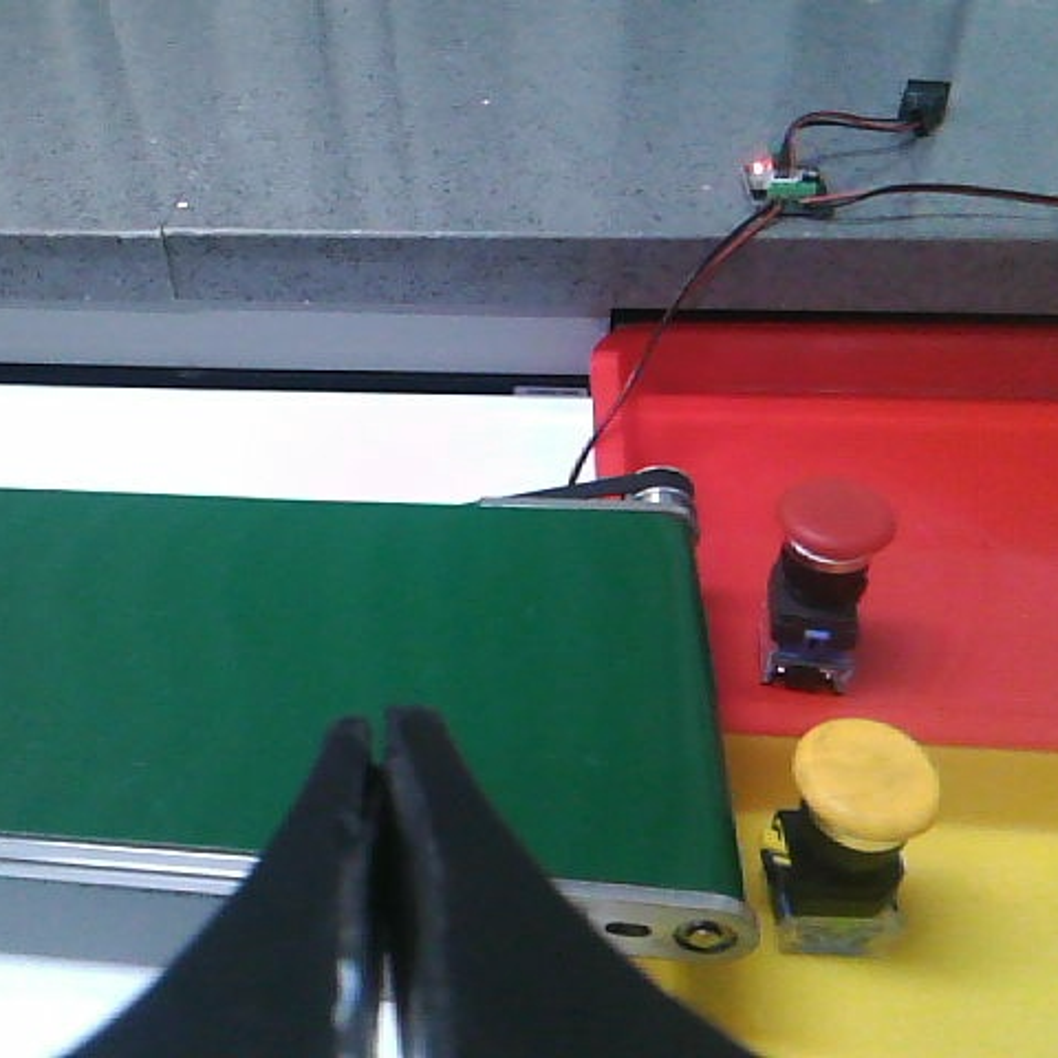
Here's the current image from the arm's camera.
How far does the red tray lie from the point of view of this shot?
Roughly 20.9 in

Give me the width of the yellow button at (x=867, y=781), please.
Roughly 1.4 in

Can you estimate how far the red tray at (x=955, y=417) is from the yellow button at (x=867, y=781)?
Roughly 11.9 in

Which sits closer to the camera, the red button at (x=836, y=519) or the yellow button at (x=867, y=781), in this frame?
The yellow button

